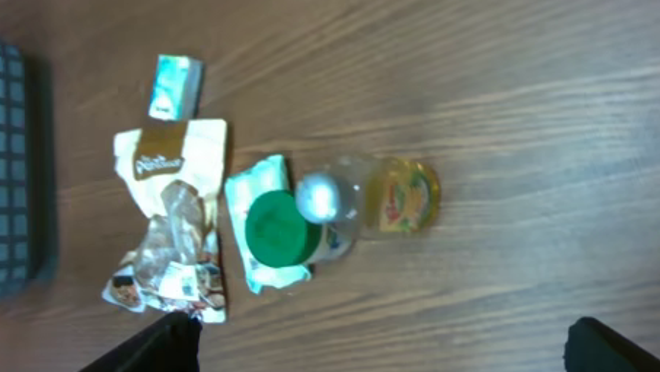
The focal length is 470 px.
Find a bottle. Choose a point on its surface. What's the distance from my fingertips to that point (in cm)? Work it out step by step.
Where the fingertips would meet: at (392, 339), depth ≈ 9.5 cm
Bottle: at (370, 196), depth ≈ 31.5 cm
Forward = object depth − fingertip depth = 31.5 − 9.5 = 22.0 cm
Right of the fingertips ≈ -1.5 cm
Down from the fingertips ≈ -1.5 cm
Straight-line distance = √(forward² + right² + down²) = √(22.0² + (-1.5)² + (-1.5)²) = 22.1 cm
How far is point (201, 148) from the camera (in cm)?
51.0
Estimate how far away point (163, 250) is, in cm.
52.8
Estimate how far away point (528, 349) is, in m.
0.382
